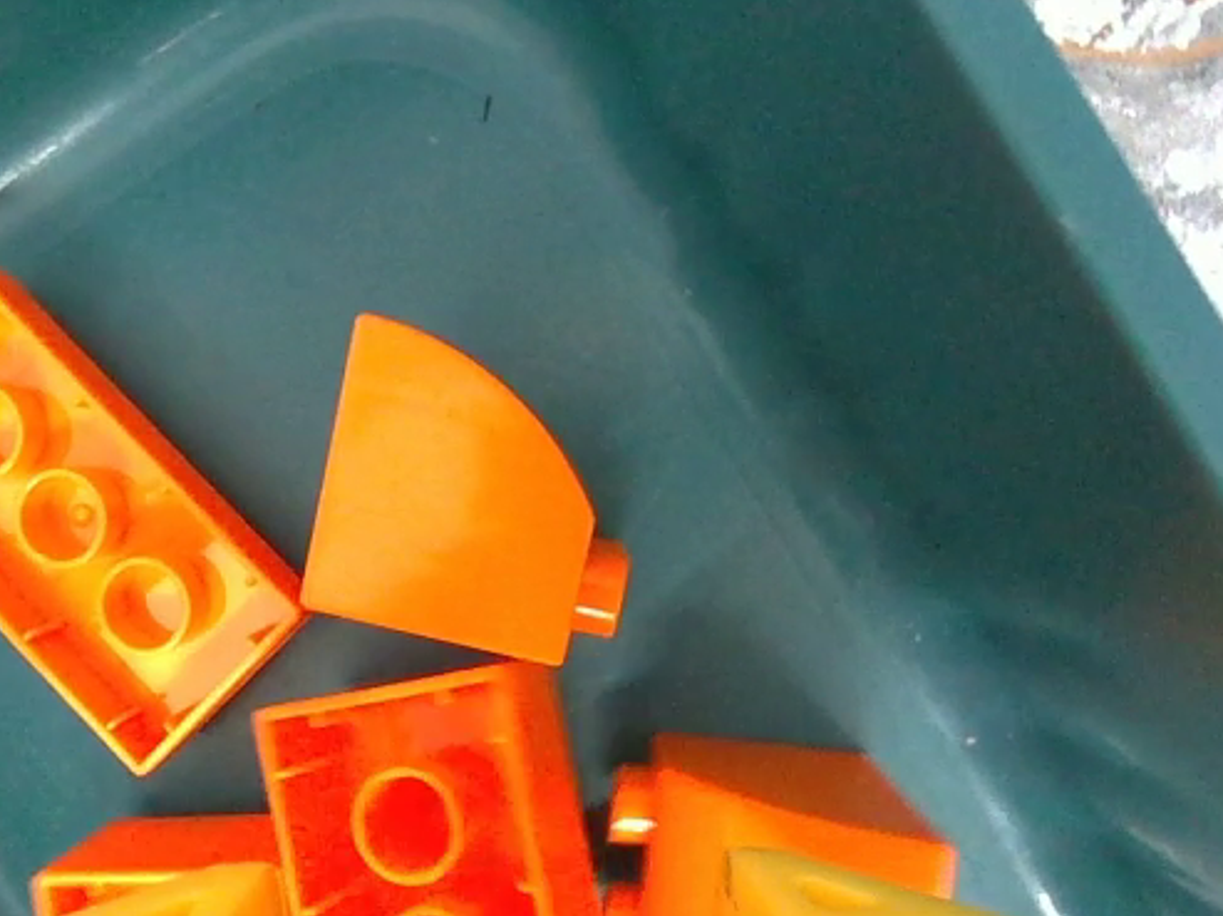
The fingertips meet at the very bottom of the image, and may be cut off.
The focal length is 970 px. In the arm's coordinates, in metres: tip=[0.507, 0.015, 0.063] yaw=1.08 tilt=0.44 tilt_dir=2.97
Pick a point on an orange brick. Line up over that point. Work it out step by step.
Orange brick: at (432, 897)
Spot straight below the gripper: (508, 871)
Offset right in the image ≈ -0.008 m
Offset up in the image ≈ -0.002 m
Image right, in the arm's axes = (cos(yaw), sin(yaw)) = (cos(1.08), sin(1.08)) = (0.471, 0.882)
Image up, in the arm's axes = (-sin(yaw), cos(yaw)) = (-0.882, 0.471)
Move = offset right × image right + offset up × image up = -0.008 × (0.471, 0.882) + (-0.002) × (-0.882, 0.471) = (-0.002, -0.008) m
New position = tip + move = (0.507, 0.015) + (-0.002, -0.008) = (0.505, 0.007) m
Distance to move = √((-0.002)² + (-0.008)²) = 0.008 m
Lined up already (within 0.02 m)? 0.008 < 0.02, so yes
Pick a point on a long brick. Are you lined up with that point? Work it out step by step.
Long brick: at (63, 510)
Spot straight below the gripper: (508, 871)
Offset right in the image ≈ -0.063 m
Offset up in the image ≈ 0.039 m
Image right, in the arm's axes = (cos(yaw), sin(yaw)) = (cos(1.08), sin(1.08)) = (0.471, 0.882)
Image up, in the arm's axes = (-sin(yaw), cos(yaw)) = (-0.882, 0.471)
Move = offset right × image right + offset up × image up = -0.063 × (0.471, 0.882) + 0.039 × (-0.882, 0.471) = (-0.064, -0.037) m
New position = tip + move = (0.507, 0.015) + (-0.064, -0.037) = (0.443, -0.022) m
Distance to move = √((-0.064)² + (-0.037)²) = 0.074 m
Lined up (within 0.02 m)? 0.074 ≥ 0.02, so no
